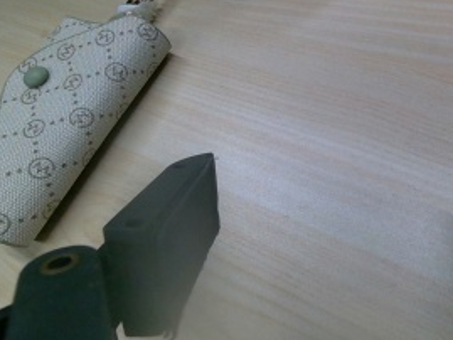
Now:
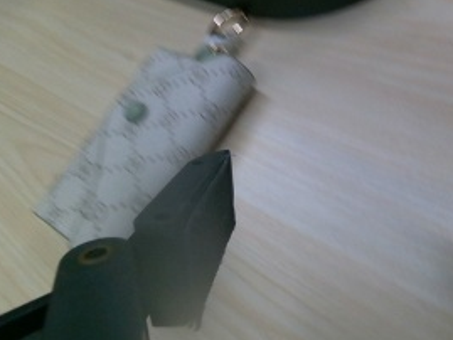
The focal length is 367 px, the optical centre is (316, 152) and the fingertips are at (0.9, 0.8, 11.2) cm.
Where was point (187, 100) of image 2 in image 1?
[94, 62]
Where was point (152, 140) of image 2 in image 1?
[53, 103]
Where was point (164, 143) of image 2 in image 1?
[66, 106]
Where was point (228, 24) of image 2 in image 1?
out of view
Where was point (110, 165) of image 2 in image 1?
[4, 131]
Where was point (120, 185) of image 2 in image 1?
[15, 151]
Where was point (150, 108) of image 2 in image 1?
[52, 72]
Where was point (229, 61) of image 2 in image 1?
[143, 25]
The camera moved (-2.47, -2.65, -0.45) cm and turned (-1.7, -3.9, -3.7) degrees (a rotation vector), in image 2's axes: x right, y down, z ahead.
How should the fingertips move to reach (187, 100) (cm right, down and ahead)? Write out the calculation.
Match in image 1: (94, 62)
Lens distortion: small
With the camera's turn undone = (94, 62) rotated by (1.7, 3.9, 3.7) degrees = (132, 41)
Disparity in y = 41 - 100 = -59 px
Pixels from centre = 41 - 152 = -111 px
Depth = (focal length * move down - pixels from centre * move ahead) / disparity = (367 * (-2.65) - (-111) * (-0.45)) / (-59) = (-972.55 - 49.95) / (-59) = -1022.5 / (-59) = 17.3 cm
Right of the camera = (x - centre x) * depth / focal length = (187 - 316) * 17.3 / 367 = -6.1 cm
Down from the camera = (y - centre y) * depth / focal length = (100 - 152) * 17.3 / 367 = -2.5 cm
From the fingertips = (right, down, depth) - fingertips = (-6.1, -2.5, 17.3) - (0.9, 0.8, 11.2) = (-7.0, -3.3, 6.1) cm
Is that point where the fingertips would close? no
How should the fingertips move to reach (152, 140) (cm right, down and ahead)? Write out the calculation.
Match in image 1: (53, 103)
Lens distortion: small
With the camera's turn undone = (53, 103) rotated by (1.7, 3.9, 3.7) degrees = (92, 79)
Disparity in y = 79 - 140 = -61 px
Pixels from centre = 79 - 152 = -73 px
Depth = (focal length * move down - pixels from centre * move ahead) / disparity = (367 * (-2.65) - (-73) * (-0.45)) / (-61) = (-972.55 - 32.85) / (-61) = -1005.4 / (-61) = 16.5 cm
Right of the camera = (x - centre x) * depth / focal length = (152 - 316) * 16.5 / 367 = -7.4 cm
Down from the camera = (y - centre y) * depth / focal length = (140 - 152) * 16.5 / 367 = -0.5 cm
From the fingertips = (right, down, depth) - fingertips = (-7.4, -0.5, 16.5) - (0.9, 0.8, 11.2) = (-8.3, -1.3, 5.3) cm
Is that point where the fingertips would close? no
